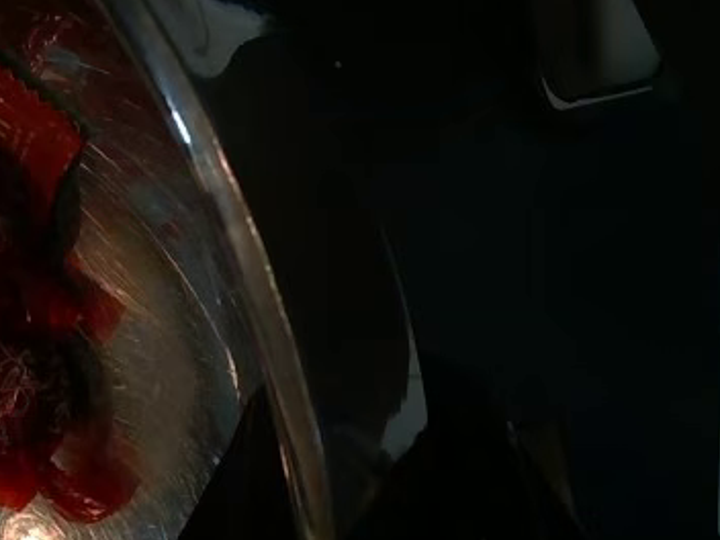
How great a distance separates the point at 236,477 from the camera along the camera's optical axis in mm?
63

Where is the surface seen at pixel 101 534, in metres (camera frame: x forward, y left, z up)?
(0.137, 0.044, -0.045)

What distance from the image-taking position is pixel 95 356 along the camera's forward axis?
0.433ft

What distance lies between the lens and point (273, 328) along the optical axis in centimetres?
6.3

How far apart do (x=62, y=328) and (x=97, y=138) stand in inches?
1.28

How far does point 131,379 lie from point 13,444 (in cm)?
2.5

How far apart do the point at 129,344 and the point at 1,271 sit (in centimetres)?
2.3

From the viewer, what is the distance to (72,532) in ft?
0.458

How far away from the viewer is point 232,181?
6.0 cm

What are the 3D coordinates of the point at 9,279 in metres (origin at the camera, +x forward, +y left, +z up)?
(0.126, 0.054, -0.001)

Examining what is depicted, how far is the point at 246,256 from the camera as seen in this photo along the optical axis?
0.061 meters

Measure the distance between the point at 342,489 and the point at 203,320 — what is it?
6.0cm

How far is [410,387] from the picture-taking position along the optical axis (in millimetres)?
70

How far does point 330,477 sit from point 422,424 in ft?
0.033

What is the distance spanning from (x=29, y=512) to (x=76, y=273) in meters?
0.046

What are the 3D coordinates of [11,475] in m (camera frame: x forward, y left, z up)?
(0.137, 0.059, -0.035)

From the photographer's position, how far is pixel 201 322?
0.393 feet

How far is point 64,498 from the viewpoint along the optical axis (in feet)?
0.451
